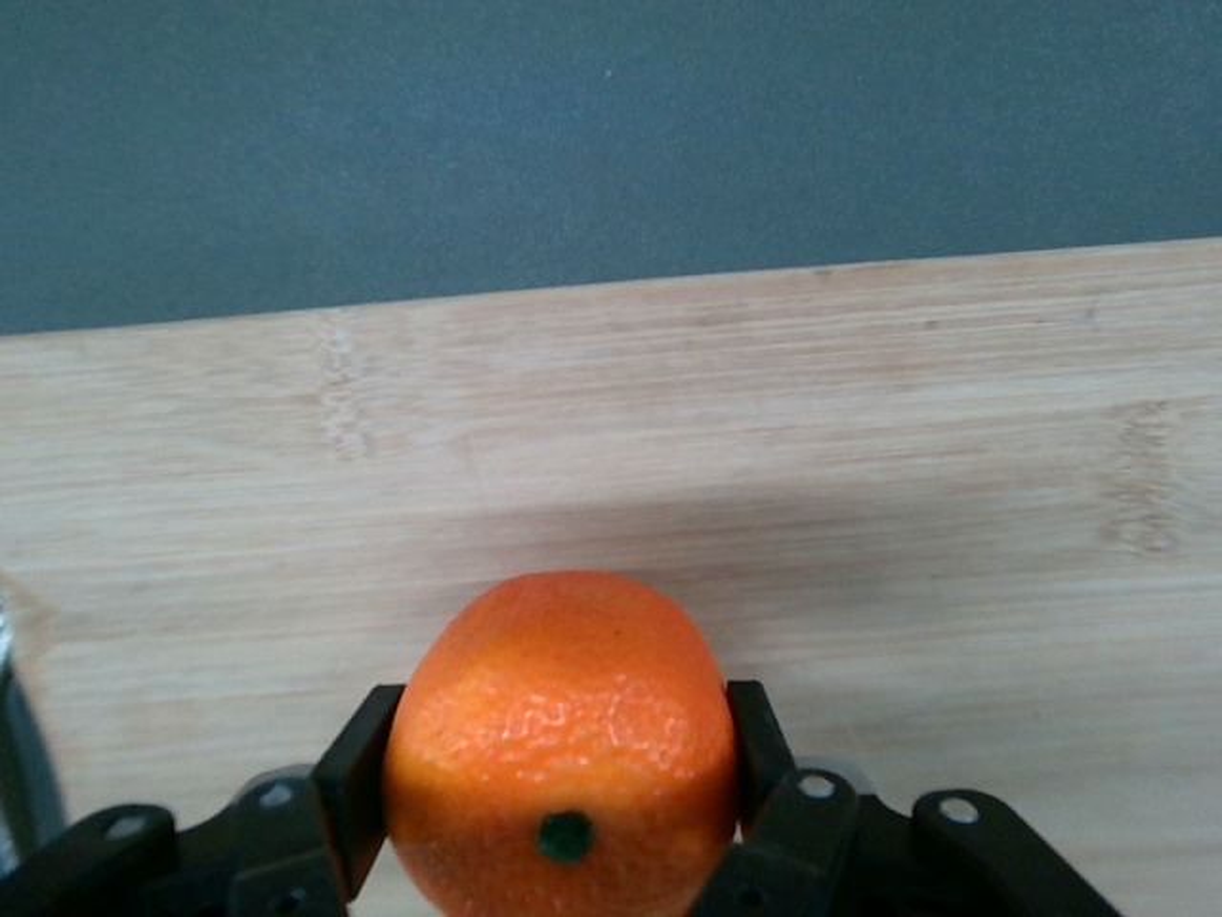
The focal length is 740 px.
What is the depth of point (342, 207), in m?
0.176
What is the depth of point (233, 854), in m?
0.099
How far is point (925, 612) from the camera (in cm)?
17.5
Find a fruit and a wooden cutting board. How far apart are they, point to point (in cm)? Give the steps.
Fruit: pixel (558, 774), depth ≈ 11.5 cm
Wooden cutting board: pixel (923, 486), depth ≈ 17.0 cm
Offset across the image ≈ 9.1 cm
Depth offset = 17.0 − 11.5 = 5.5 cm
Total distance = √(offset across the image² + depth offset²) = √(9.1² + 5.5²) = 10.6 cm
